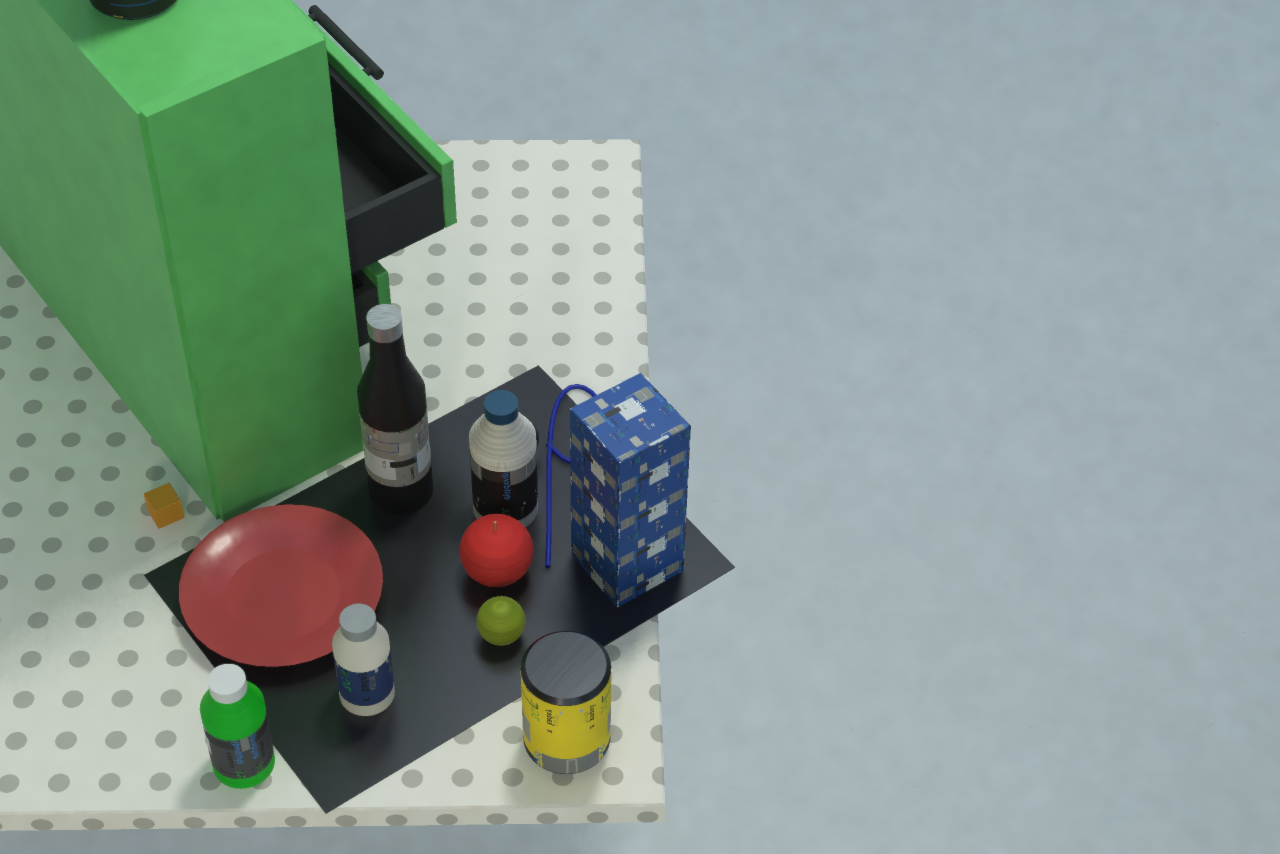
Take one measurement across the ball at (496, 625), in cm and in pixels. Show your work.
Real size ≈ 4.1 cm
Opposite edges: (484, 638), (517, 604)
Apparent size = √((517 - 484)² + (638 - 604)²) = 47 px
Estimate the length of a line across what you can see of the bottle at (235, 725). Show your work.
Real size ≈ 5.2 cm
Opposite edges: (204, 732), (267, 719)
Apparent size = √((267 - 204)² + (732 - 719)²) = 64 px
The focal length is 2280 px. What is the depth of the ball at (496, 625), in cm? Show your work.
Distance = focal length × real size / apparent size = 2280 × 4.1 / 47 = 198.9 cm
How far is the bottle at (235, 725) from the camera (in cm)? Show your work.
Distance = focal length × real size / apparent size = 2280 × 5.2 / 64 = 185.2 cm
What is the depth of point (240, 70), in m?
1.75
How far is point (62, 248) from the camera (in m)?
2.10
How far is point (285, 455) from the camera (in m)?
2.08
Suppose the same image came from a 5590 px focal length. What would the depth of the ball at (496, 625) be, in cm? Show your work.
Distance = focal length × real size / apparent size = 5590 × 4.1 / 47 = 487.6 cm
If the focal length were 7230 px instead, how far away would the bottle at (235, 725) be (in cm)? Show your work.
Distance = focal length × real size / apparent size = 7230 × 5.2 / 64 = 587.4 cm
